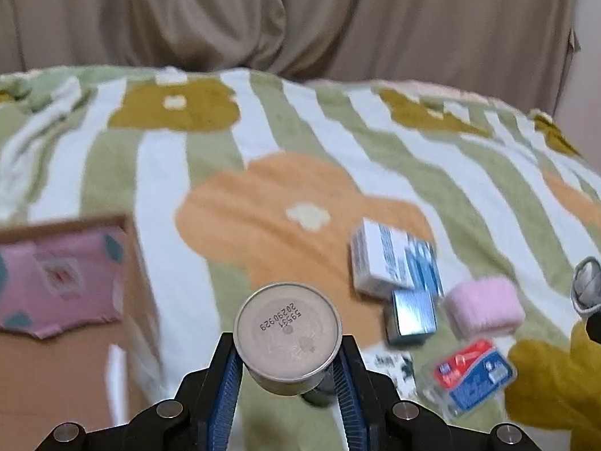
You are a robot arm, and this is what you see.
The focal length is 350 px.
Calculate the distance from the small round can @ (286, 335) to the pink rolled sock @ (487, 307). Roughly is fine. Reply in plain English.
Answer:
Around 25 cm.
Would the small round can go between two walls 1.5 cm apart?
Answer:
no
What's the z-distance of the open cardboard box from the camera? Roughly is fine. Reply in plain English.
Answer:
I'd estimate 20 cm.
